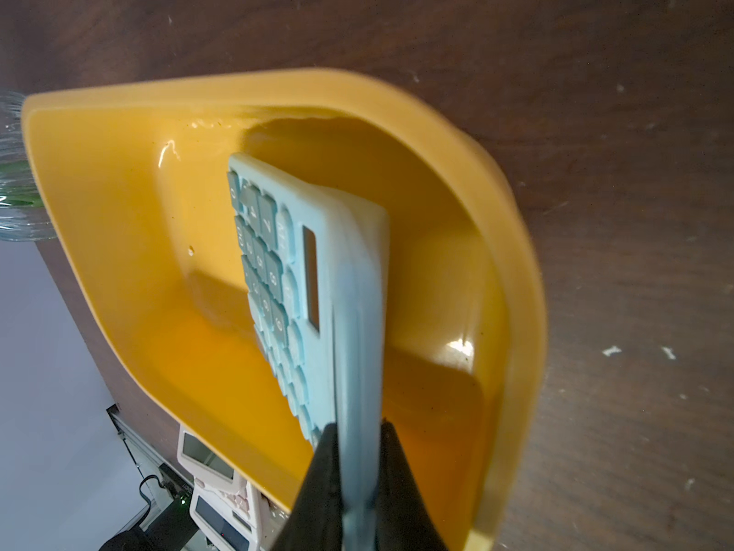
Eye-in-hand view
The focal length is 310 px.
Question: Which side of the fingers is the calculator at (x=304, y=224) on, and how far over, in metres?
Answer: It comes to 0.014 metres to the left.

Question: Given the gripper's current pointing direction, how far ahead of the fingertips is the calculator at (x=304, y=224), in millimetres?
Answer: Estimated 16 millimetres.

